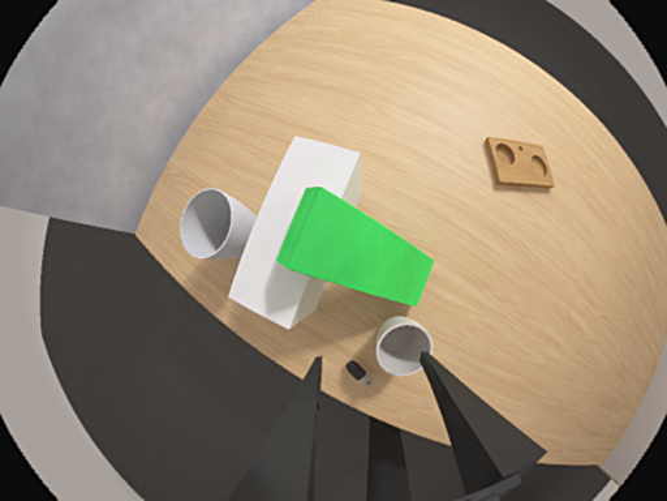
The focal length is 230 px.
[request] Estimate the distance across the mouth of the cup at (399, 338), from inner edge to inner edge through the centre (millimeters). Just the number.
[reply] 45
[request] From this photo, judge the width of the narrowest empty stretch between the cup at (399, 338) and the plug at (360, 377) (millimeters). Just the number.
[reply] 31
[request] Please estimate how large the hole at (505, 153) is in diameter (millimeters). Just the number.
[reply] 31
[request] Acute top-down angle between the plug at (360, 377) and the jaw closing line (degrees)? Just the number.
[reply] 49
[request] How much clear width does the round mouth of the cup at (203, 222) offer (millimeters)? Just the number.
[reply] 58
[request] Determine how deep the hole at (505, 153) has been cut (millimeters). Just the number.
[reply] 10
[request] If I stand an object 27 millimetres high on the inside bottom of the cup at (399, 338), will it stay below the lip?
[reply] Yes
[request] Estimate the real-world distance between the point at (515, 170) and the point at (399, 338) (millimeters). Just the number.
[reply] 245
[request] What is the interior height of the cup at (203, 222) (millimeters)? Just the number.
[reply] 86
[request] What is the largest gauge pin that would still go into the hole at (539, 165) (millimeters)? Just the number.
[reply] 31
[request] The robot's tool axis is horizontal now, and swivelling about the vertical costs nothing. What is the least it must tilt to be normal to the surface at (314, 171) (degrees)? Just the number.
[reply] 90
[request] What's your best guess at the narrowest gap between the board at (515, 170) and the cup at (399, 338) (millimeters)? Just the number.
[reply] 188
